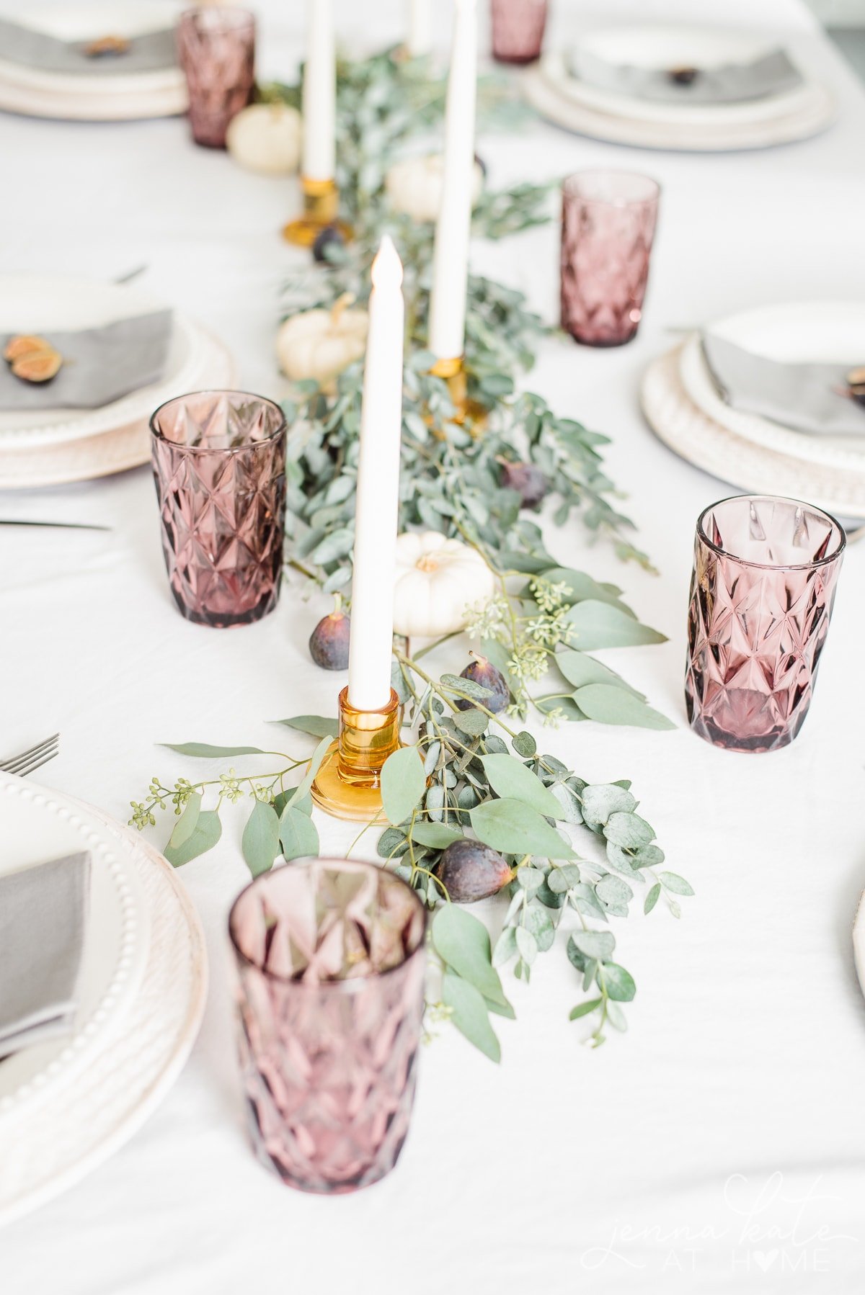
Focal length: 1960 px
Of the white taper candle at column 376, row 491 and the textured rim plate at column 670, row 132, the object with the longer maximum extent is the textured rim plate.
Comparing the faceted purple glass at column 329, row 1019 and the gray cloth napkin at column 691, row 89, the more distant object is the gray cloth napkin.
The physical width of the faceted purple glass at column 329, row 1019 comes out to 8 cm.
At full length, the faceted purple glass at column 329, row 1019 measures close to 15 cm.
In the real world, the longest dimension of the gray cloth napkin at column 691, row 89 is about 22 cm.
